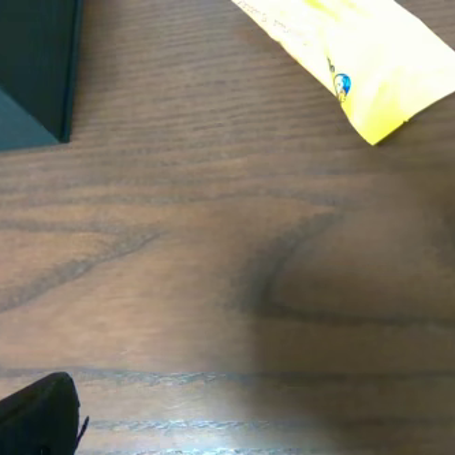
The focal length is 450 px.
Is the yellow packet positioned less than 10 centimetres from the arm's fingertips?
No

